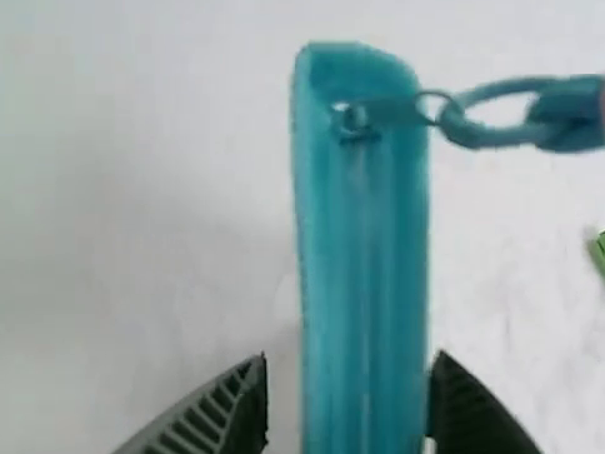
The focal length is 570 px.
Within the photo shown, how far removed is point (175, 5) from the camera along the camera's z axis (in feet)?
1.04

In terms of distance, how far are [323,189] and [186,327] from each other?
0.565 feet

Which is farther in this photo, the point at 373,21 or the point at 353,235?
the point at 373,21

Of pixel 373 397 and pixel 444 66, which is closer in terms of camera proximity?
pixel 373 397

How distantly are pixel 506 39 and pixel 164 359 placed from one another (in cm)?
25.5

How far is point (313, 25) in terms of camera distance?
1.048ft

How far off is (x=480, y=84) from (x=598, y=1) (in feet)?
0.29

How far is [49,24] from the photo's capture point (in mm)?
308

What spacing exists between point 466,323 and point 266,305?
10.4cm

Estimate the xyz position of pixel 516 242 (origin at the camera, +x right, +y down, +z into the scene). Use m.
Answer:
(0.114, 0.008, 0.307)

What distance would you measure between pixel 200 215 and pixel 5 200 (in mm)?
99

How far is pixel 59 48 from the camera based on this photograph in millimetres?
306

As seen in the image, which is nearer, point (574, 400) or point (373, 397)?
point (373, 397)

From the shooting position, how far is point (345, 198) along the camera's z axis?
13.5cm

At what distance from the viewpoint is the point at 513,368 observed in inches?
11.61

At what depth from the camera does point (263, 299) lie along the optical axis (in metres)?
0.29

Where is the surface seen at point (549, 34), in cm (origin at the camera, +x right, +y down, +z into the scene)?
(13.9, -10.8, 33.2)

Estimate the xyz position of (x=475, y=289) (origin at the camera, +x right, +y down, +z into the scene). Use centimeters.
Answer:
(9.0, 3.3, 30.1)

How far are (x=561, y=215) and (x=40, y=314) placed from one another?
0.907ft

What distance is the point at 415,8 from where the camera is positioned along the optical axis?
327mm

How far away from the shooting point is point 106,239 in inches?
11.39
